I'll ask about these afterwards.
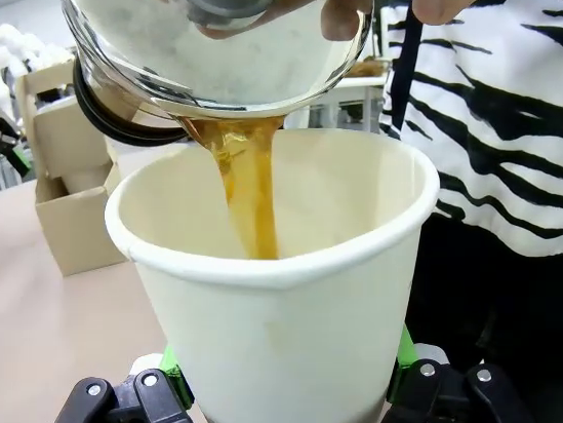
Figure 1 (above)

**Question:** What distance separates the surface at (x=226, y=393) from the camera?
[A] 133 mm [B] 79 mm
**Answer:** B

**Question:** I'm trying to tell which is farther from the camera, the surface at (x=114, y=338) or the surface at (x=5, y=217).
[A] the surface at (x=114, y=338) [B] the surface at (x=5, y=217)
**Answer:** B

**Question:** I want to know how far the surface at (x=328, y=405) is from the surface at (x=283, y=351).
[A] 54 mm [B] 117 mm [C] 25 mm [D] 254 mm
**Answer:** C

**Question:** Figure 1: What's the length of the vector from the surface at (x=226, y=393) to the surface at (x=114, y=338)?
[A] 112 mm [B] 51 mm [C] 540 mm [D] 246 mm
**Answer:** D

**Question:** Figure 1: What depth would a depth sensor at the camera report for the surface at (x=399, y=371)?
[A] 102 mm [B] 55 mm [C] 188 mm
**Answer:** A

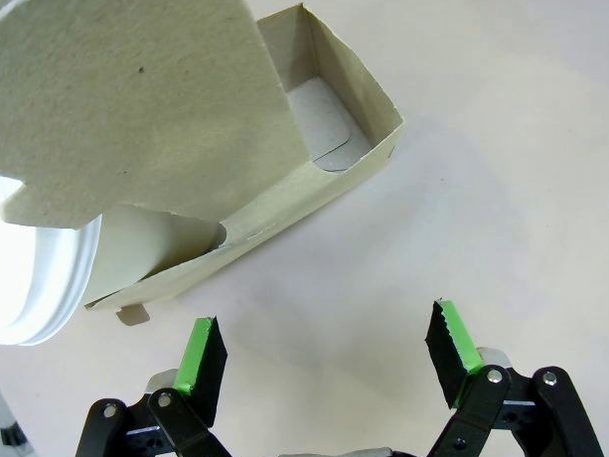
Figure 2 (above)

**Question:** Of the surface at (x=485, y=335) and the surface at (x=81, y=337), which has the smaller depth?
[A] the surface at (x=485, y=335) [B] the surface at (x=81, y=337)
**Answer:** A

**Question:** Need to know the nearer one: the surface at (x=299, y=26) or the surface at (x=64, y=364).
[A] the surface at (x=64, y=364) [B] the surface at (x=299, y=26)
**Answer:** B

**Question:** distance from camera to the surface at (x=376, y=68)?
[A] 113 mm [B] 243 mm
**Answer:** B

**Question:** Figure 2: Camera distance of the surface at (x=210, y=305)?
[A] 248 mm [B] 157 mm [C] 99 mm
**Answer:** A

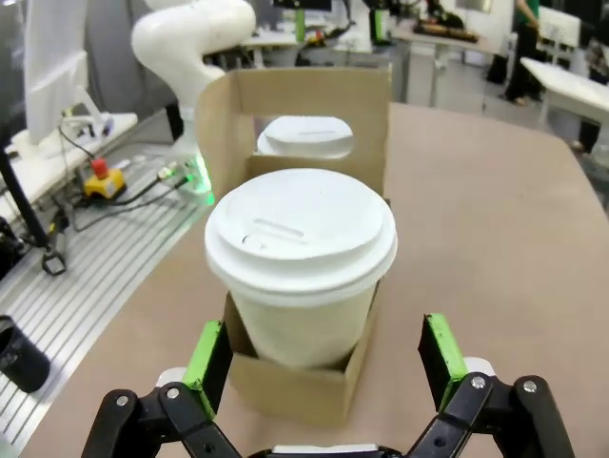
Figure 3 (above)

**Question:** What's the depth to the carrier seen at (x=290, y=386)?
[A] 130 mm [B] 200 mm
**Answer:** B

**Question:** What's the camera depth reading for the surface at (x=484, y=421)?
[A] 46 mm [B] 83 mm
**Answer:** B

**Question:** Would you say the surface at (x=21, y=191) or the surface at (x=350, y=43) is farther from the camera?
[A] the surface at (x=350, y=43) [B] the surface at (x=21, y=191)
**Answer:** A

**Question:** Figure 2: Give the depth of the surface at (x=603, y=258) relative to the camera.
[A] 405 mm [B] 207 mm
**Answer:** B

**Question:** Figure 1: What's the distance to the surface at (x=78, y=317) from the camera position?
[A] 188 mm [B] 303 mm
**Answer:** B

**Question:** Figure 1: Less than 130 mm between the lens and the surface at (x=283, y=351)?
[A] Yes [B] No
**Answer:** A

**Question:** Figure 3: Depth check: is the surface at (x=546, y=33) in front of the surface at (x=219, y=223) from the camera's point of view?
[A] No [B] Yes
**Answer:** A

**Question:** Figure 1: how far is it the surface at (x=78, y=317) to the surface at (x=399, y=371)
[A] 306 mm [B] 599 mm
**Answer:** A

